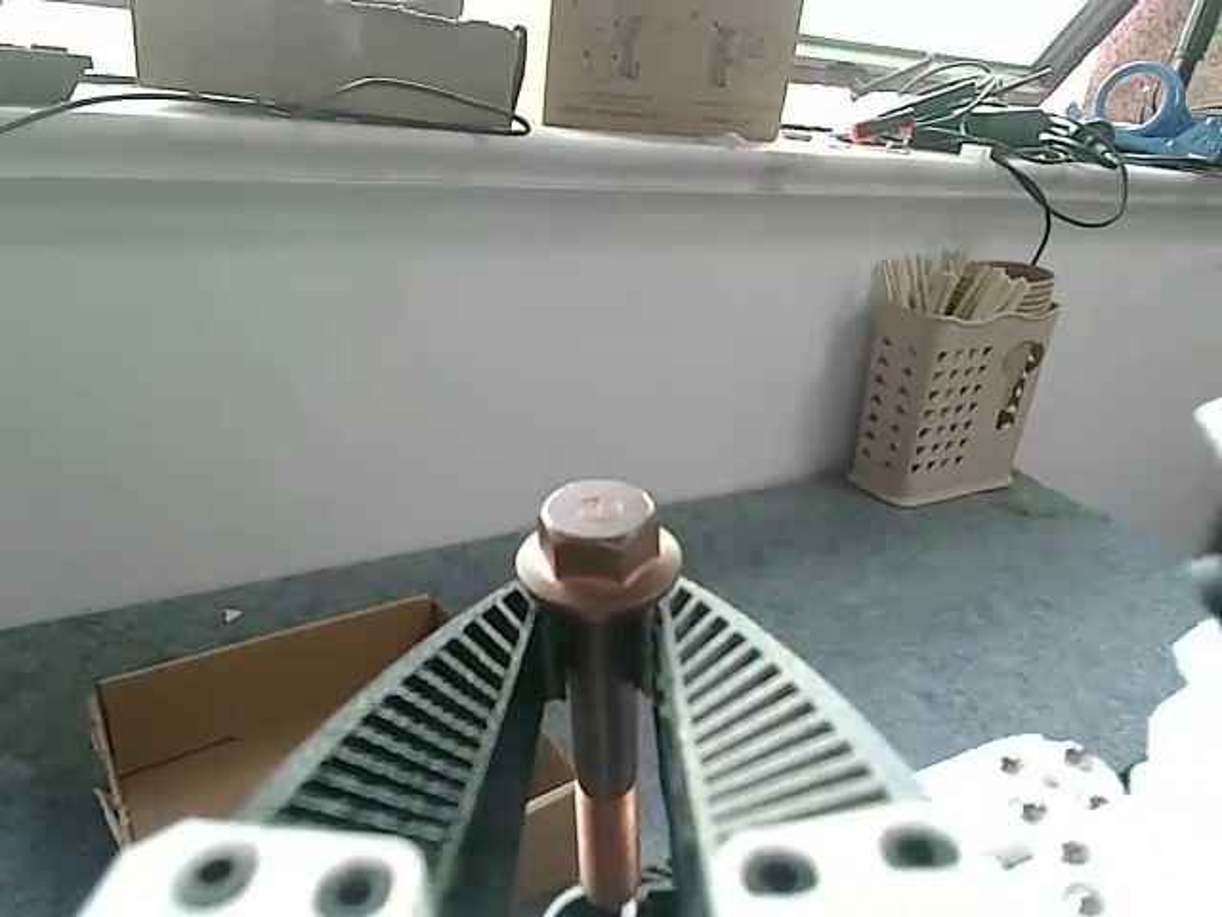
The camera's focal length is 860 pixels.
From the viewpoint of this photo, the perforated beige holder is 65.9 cm away.
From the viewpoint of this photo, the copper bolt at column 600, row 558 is 11.3 cm away.
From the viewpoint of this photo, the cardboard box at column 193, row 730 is 38.8 cm away.
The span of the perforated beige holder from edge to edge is 14.1 cm.
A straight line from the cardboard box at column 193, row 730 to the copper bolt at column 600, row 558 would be 34.9 cm long.
